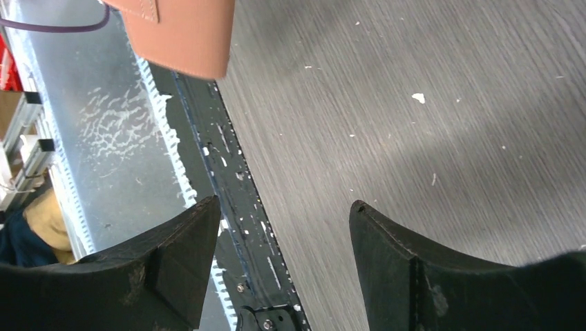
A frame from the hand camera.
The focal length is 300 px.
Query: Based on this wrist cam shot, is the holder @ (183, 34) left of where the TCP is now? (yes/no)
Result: yes
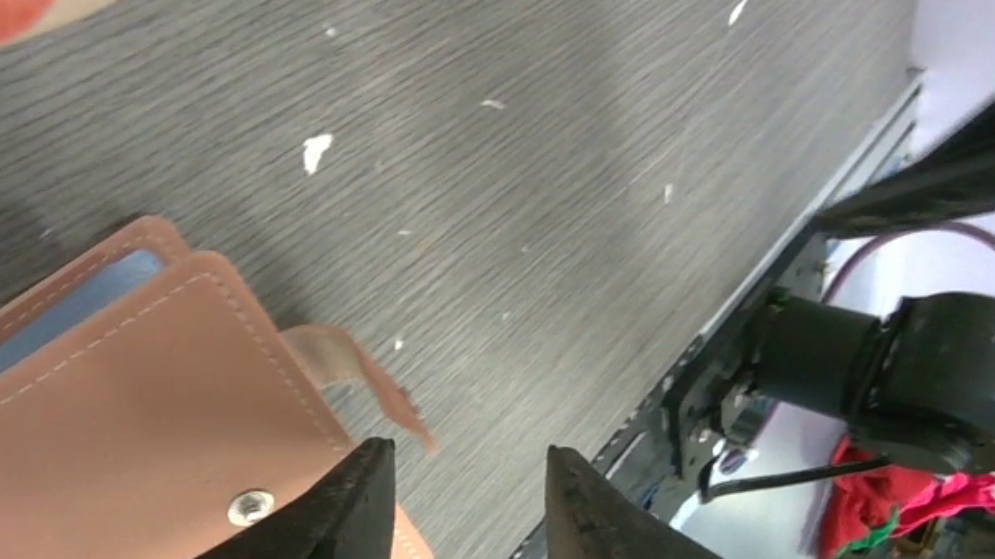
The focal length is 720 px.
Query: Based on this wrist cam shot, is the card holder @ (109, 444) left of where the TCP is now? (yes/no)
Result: yes
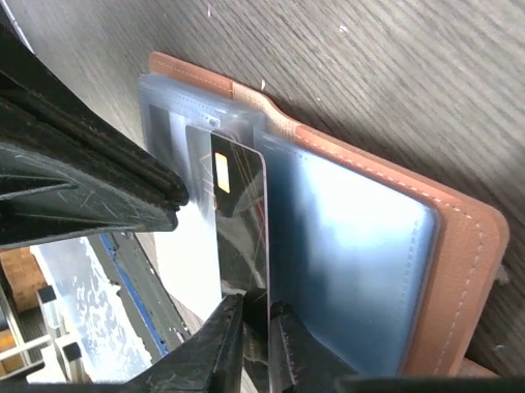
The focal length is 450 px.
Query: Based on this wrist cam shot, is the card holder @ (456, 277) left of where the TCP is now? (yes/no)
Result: no
